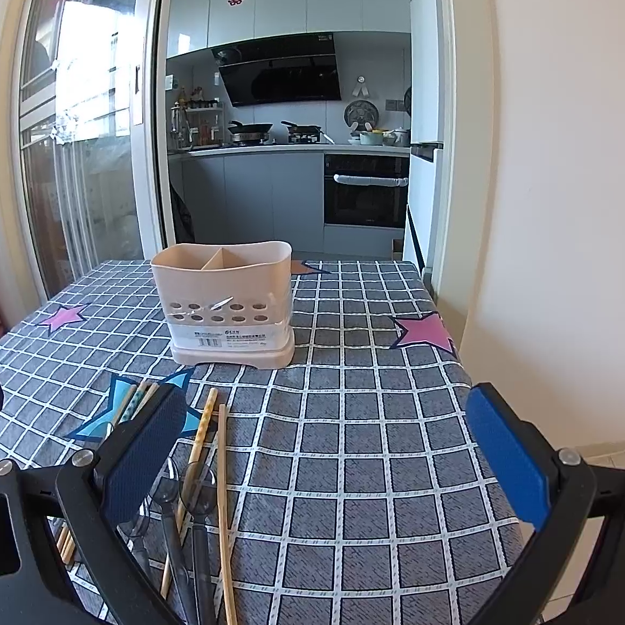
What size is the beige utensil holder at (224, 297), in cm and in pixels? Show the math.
Actual span ≈ 13.7 cm
Edge pixels: (221, 246), (224, 361)
Apparent span = √((224 − 221)² + (361 − 246)²) = 115 px
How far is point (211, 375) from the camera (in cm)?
36.0
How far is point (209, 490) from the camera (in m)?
0.22
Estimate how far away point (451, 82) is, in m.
0.43
